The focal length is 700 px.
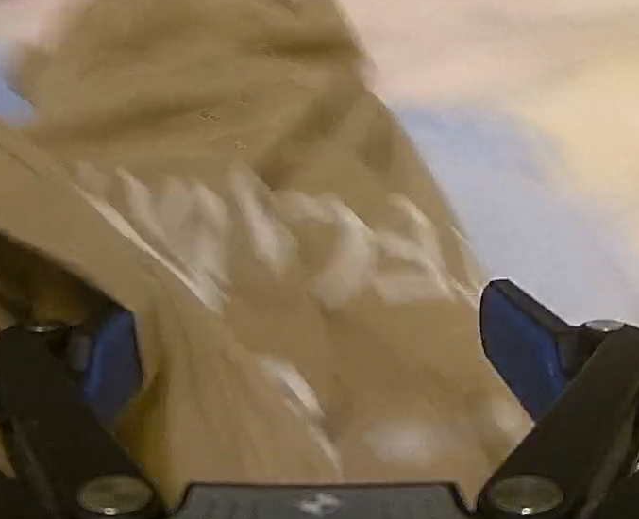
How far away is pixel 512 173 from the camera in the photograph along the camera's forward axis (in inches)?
13.92

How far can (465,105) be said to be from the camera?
1.293 feet

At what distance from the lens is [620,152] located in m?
0.369

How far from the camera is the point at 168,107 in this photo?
334mm

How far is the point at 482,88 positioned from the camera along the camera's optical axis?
1.340 ft

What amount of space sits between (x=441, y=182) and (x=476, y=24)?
0.192m

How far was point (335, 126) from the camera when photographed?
1.090 feet

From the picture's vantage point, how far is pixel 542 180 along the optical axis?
350mm

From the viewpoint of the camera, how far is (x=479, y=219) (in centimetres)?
32.8

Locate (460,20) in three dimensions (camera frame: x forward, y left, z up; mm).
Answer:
(486, -104, 173)

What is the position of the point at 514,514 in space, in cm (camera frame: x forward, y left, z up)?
(6.0, -1.8, -2.4)

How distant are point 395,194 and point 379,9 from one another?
0.252 m

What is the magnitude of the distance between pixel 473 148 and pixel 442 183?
1.44 inches

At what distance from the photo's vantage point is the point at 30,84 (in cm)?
39.1

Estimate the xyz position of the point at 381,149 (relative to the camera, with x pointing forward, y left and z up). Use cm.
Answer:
(32.9, -3.0, 5.2)
